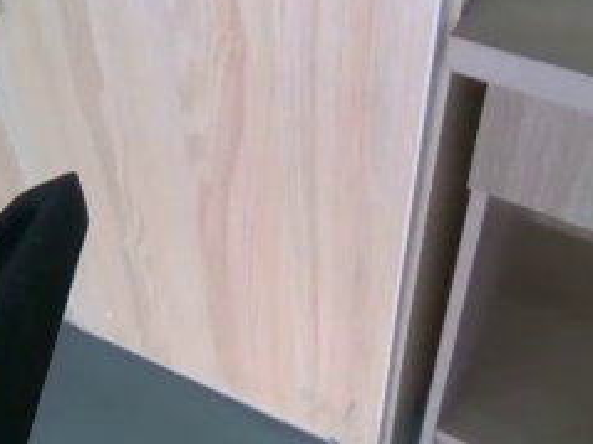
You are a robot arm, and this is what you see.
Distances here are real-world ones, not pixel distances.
The segment joining point (480, 23) and point (549, 378) has a length of 0.597 m.
The distance from the camera to point (202, 102) is 0.700 m.
The camera's distance to point (480, 23) comes out to 0.558 m.
